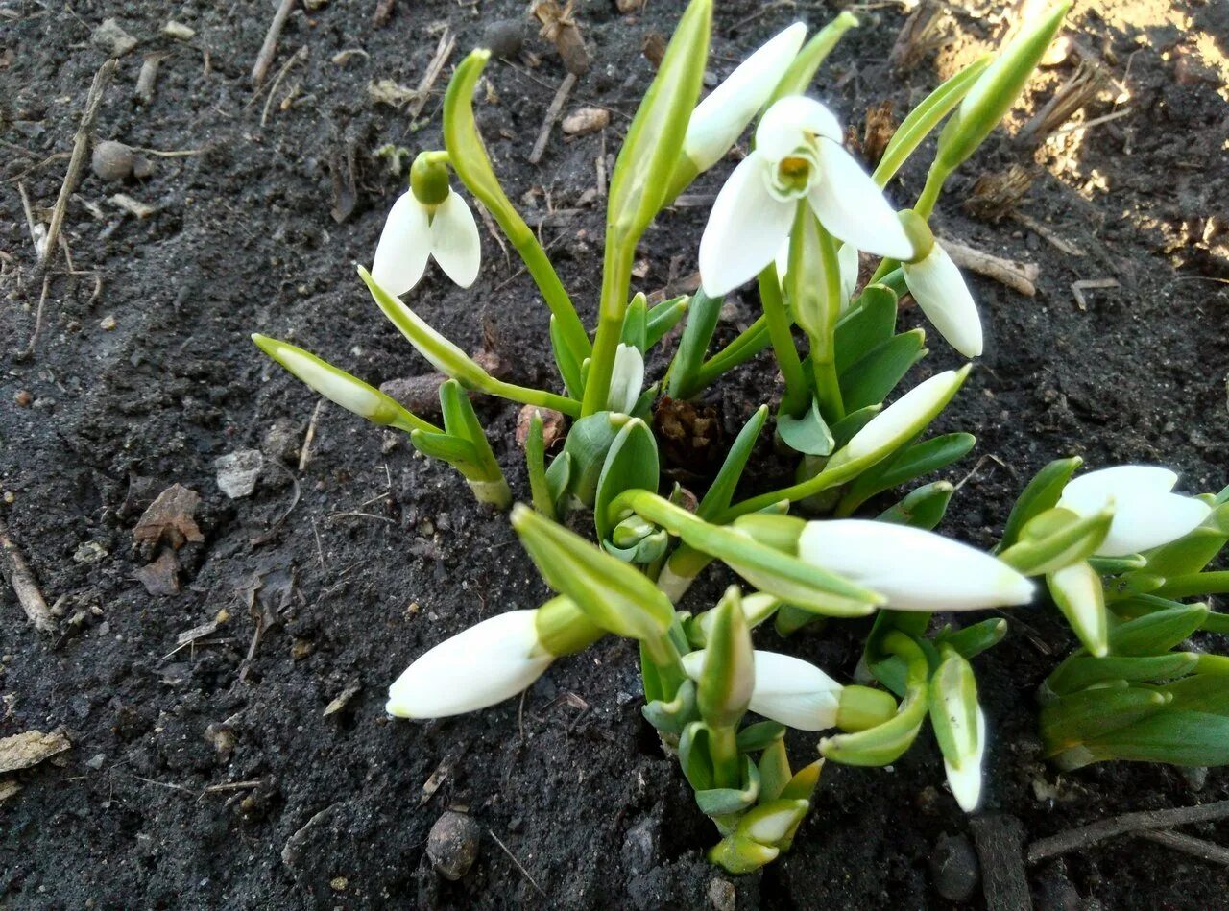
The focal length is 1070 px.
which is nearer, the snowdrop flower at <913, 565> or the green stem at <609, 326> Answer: the snowdrop flower
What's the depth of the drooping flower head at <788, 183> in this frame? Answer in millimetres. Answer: around 109 mm
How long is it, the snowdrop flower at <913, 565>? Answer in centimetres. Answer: around 2.2 cm
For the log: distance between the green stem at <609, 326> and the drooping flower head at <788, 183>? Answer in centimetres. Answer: around 2.7 cm
